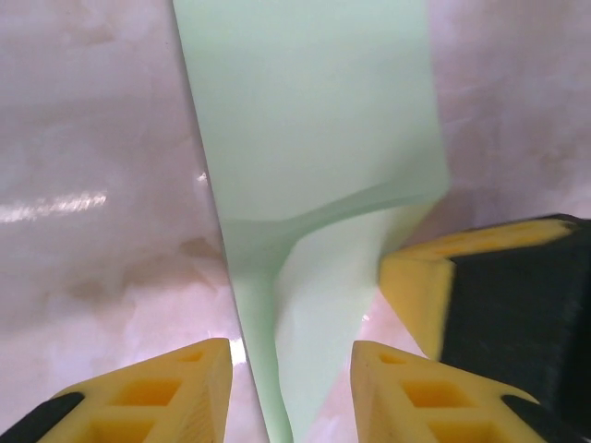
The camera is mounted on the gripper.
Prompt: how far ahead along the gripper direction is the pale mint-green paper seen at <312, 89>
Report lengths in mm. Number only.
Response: 67

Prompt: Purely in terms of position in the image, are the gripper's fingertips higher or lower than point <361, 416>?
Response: higher

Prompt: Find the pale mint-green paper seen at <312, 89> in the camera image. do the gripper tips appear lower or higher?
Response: lower

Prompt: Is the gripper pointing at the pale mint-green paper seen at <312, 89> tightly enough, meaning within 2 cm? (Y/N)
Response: N

